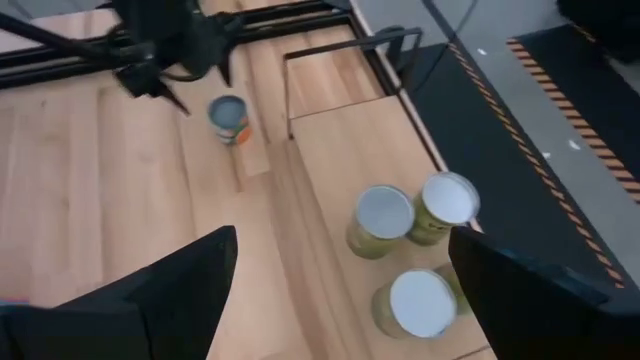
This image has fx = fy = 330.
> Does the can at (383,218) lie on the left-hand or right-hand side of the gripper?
Right.
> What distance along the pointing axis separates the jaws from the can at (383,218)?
24.0 cm or so.
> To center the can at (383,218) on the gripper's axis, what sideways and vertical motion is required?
Move the gripper 6.3 cm to the right and 11.3 cm down.
